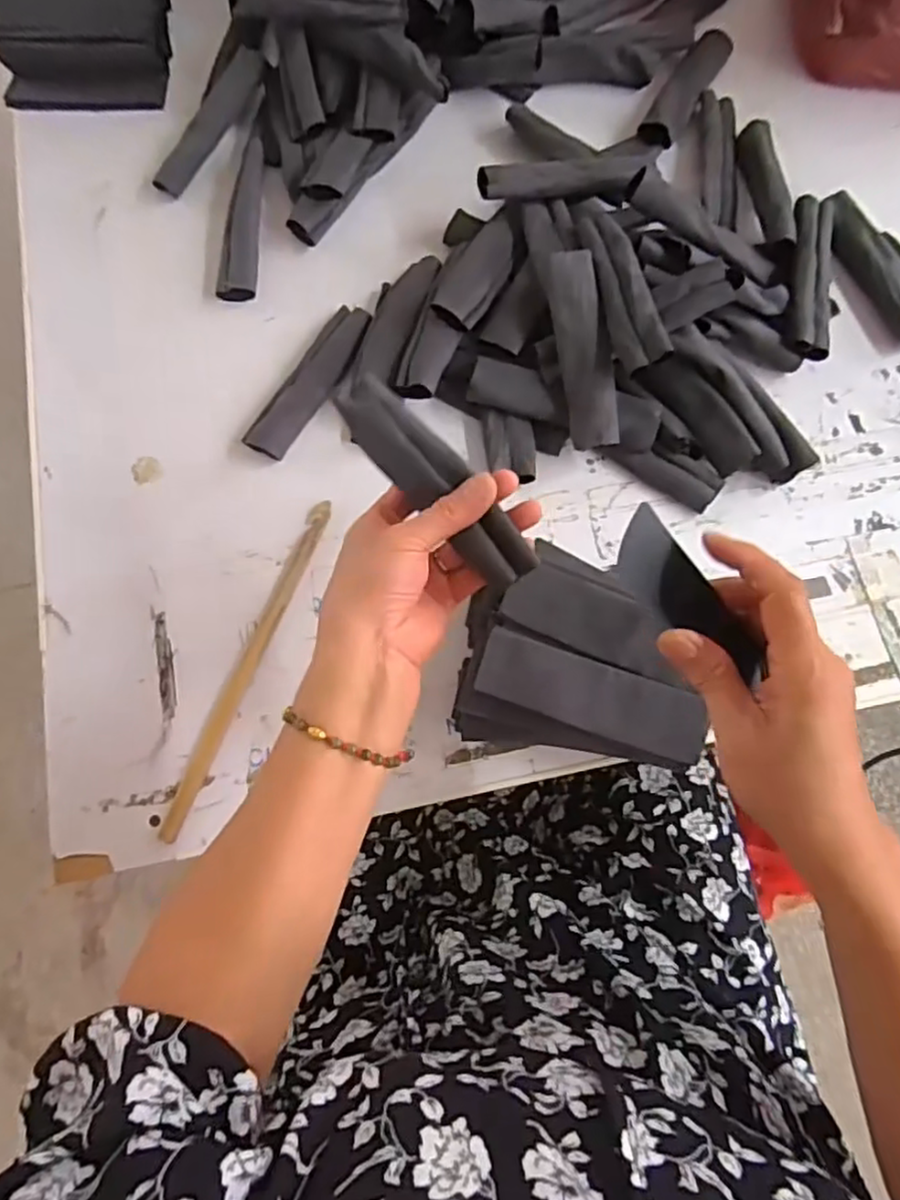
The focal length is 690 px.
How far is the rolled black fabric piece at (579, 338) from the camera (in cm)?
52.8
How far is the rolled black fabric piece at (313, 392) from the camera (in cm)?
56.4
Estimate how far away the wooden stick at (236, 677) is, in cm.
50.9
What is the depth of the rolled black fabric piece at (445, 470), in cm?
38.5
